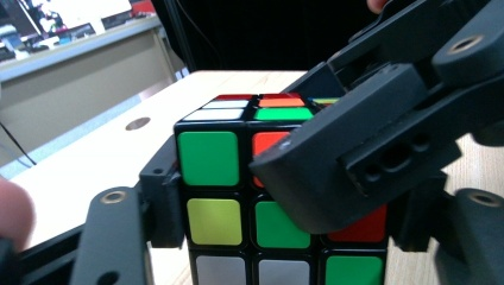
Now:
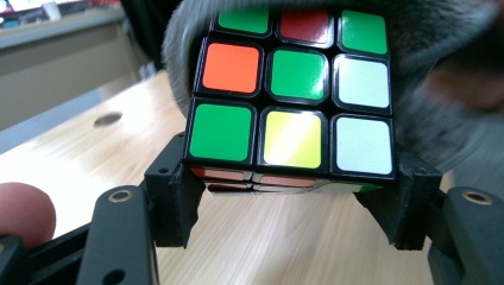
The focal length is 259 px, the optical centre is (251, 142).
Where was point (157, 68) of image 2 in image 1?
[190, 71]
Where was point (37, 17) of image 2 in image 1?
[84, 32]
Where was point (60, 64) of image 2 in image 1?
[104, 73]
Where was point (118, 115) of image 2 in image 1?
[148, 118]
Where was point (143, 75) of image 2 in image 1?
[179, 77]
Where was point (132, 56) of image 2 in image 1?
[168, 61]
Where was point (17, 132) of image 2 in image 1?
[71, 137]
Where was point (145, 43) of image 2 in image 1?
[179, 47]
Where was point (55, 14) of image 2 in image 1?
[100, 28]
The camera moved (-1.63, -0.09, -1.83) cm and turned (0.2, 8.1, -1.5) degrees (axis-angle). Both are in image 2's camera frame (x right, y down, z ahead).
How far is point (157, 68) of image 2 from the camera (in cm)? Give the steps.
Same point in image 1: (190, 71)
Lens distortion: small
With the camera's turn undone = (190, 71) rotated by (-0.2, -8.1, 1.5) degrees = (152, 67)
Parallax in x = 152 - 157 = -5 px, too small to triangulate
Depth: about 148.5 cm
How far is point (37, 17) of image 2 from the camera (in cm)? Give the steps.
Same point in image 1: (84, 32)
Lens distortion: small
With the camera's turn undone = (84, 32) rotated by (-0.2, -8.1, 1.5) degrees = (30, 16)
Parallax in x = 30 - 37 = -7 px, too small to triangulate
Depth: about 136.5 cm
